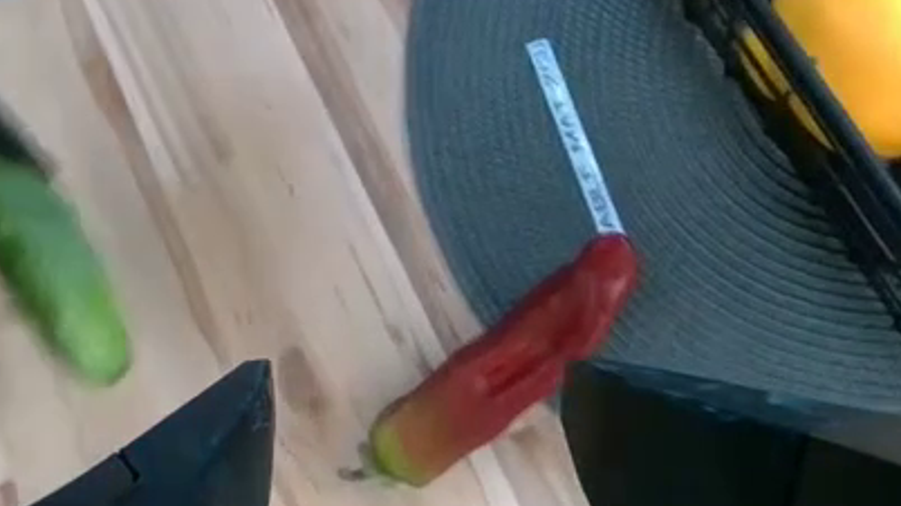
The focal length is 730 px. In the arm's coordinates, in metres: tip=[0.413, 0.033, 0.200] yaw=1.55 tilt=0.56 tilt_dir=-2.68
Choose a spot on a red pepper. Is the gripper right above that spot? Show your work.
Red pepper: at (496, 372)
Going straight down, the gripper lands at: (512, 371)
Error right in the picture ≈ -0.006 m
Error up in the picture ≈ 0.000 m
Picture right, in the arm's axes = (cos(yaw), sin(yaw)) = (cos(1.55), sin(1.55)) = (0.021, 1.000)
Picture up, in the arm's axes = (-sin(yaw), cos(yaw)) = (-1.000, 0.021)
Move = error right * picture right + error up * picture up = -0.006 * (0.021, 1.000) + 0.000 * (-1.000, 0.021) = (0.000, -0.006) m
Goal = tip + move = (0.413, 0.033) + (0.000, -0.006) = (0.413, 0.027) m
Distance to move = sqrt(0.000^2 + (-0.006)^2) = 0.006 m
Lined up (within 0.02 m)? 0.006 < 0.02, so yes
